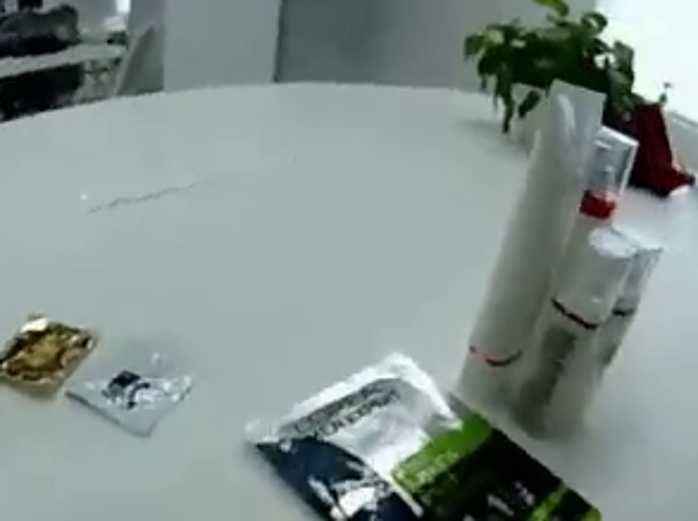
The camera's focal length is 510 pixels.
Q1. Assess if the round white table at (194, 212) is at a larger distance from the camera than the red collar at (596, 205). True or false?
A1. true

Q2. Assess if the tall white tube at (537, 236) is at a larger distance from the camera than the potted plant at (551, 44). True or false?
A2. false

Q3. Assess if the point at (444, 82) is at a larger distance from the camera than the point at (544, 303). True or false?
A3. true

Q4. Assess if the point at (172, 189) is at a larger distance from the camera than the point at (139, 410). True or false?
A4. true

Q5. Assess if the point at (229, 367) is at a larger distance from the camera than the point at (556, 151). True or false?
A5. true

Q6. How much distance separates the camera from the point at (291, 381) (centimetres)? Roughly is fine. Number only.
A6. 29

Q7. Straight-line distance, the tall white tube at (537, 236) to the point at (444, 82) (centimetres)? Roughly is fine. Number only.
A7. 286

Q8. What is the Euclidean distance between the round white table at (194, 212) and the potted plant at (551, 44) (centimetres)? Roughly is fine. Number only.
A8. 77

